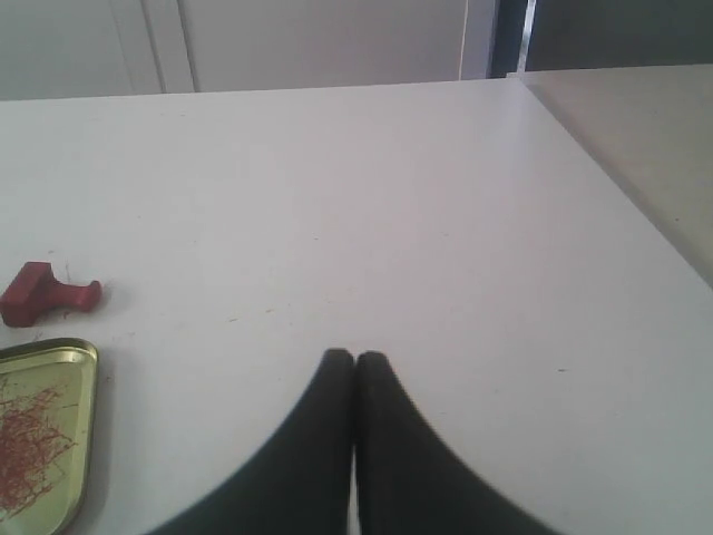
1. what is distance of the red stamp @ (45,294) to the camera
Measure in cm. Format: JSON
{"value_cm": 38.4}
2. How far is the red stamp @ (45,294) to the lid @ (40,428) (cm)? Format: JSON
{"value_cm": 10.8}
3. distance from camera to the lid @ (40,428) (cm)? Format: JSON
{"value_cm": 31.0}
4. How far back from the lens is pixel (49,473) (cm)? Format: JSON
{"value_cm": 28.6}
5. the depth at pixel (224,368) (cm)? Format: JSON
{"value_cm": 34.6}
6. Report the depth value at pixel (266,328). Measure in cm. Format: JSON
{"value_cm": 37.3}
